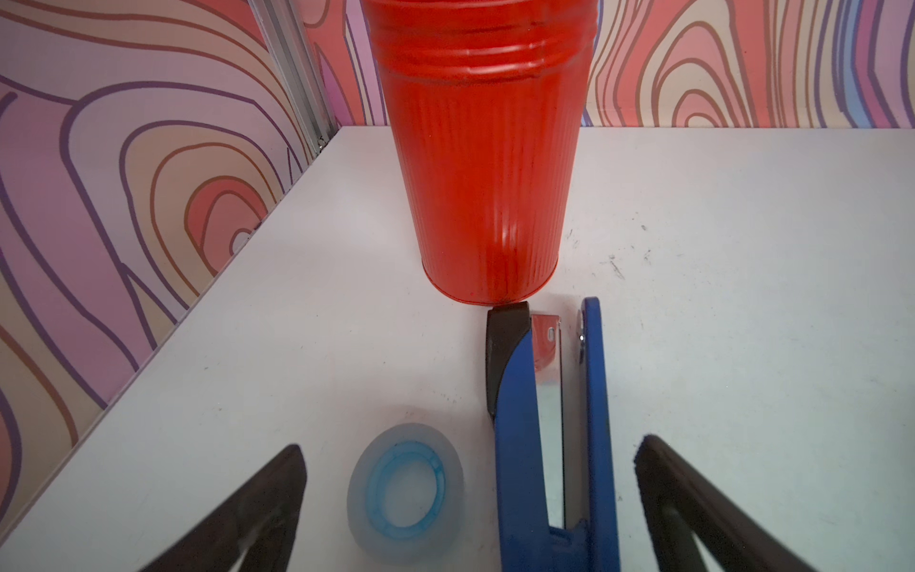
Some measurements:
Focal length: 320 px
distance gripper fingertips→the translucent tape roll at (x=405, y=499) in cm? Answer in JSON.
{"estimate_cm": 7.2}

What's the fingertip-to-target distance if the target is the red cup at (x=484, y=66) in cm? Answer in JSON.
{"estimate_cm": 12.7}

